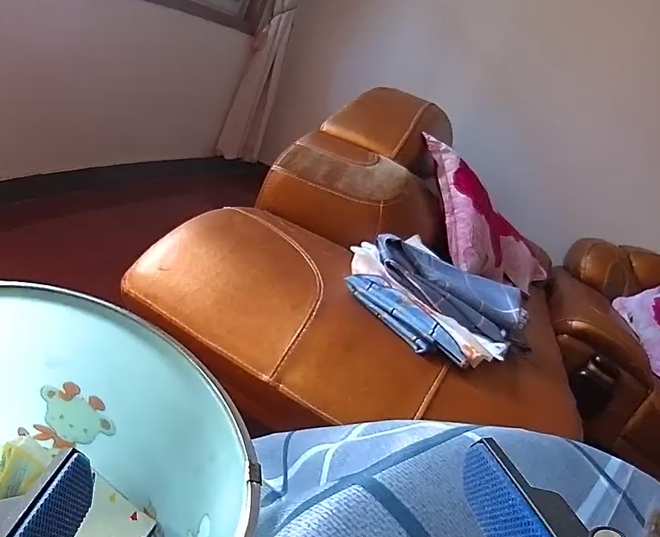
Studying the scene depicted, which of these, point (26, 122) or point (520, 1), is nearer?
point (26, 122)

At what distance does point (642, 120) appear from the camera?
6.780 ft

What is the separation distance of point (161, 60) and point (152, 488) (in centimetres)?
199.3

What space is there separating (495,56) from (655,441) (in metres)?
2.016

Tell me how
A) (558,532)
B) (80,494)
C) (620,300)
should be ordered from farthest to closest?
1. (620,300)
2. (80,494)
3. (558,532)

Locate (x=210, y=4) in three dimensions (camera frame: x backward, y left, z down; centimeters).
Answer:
(-195.6, 53.1, -129.5)

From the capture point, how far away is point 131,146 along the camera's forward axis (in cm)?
195.2

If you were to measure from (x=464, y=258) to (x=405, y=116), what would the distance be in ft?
1.636

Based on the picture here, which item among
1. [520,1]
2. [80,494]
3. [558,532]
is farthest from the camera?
[520,1]

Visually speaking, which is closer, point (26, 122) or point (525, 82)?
point (26, 122)

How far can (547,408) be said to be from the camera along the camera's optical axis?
860mm

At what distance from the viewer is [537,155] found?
7.630 ft

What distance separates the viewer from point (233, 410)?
0.233 m

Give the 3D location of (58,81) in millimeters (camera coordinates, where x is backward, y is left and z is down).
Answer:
(-1399, 953, -712)

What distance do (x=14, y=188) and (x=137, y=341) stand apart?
5.211 feet

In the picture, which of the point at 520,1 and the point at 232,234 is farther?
the point at 520,1

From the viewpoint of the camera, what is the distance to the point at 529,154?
2341 mm

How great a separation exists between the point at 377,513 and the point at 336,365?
1.986ft

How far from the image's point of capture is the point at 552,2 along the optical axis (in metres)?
2.078

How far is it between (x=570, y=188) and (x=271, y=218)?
190.0cm

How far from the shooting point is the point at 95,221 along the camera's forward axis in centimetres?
159.4

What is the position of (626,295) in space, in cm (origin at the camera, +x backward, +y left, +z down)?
(-192.9, -143.6, 8.8)

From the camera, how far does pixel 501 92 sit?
231.3 centimetres
